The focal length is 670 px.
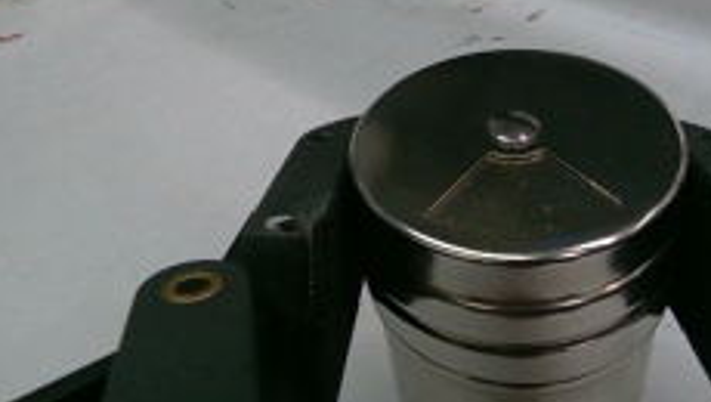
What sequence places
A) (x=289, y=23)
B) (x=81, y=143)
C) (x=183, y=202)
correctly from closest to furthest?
(x=183, y=202), (x=81, y=143), (x=289, y=23)

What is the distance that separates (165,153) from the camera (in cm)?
22.6

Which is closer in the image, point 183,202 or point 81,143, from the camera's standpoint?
point 183,202

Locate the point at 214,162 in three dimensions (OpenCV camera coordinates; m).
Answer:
(-0.043, -0.013, 0.218)

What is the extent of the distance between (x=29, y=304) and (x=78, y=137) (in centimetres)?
7.3

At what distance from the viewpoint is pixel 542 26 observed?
250 mm

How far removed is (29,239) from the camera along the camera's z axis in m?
0.205

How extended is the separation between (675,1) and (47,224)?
0.235m

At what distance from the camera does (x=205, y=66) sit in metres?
0.264

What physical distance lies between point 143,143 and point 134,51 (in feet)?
0.223

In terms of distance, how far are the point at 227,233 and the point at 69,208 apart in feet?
0.175

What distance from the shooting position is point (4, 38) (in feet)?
1.014

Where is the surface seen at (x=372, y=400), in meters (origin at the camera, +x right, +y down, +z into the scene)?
(0.004, 0.042, 0.148)

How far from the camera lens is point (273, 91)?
243mm

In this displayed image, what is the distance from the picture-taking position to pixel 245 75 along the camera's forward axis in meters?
0.255

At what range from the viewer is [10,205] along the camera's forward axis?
0.716 feet

